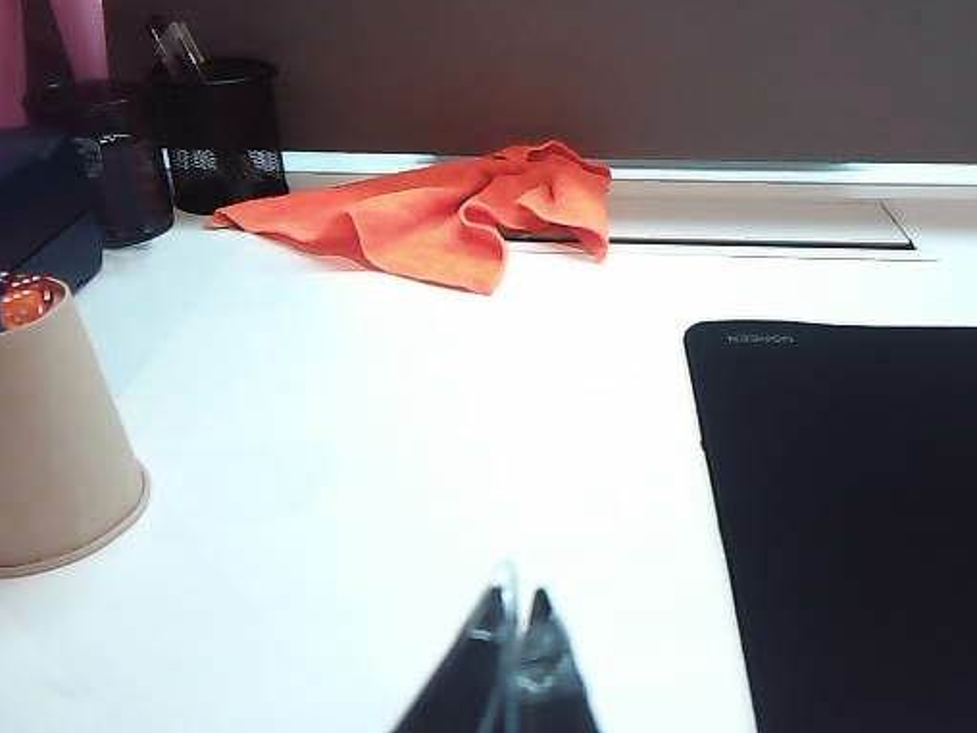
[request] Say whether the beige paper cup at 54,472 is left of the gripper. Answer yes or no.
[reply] Yes
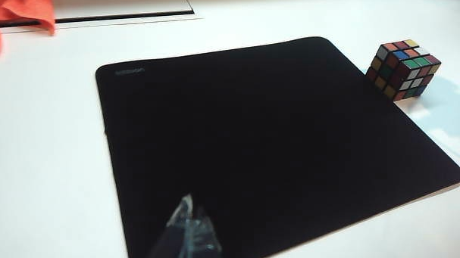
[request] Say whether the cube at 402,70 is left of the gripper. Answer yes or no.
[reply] No
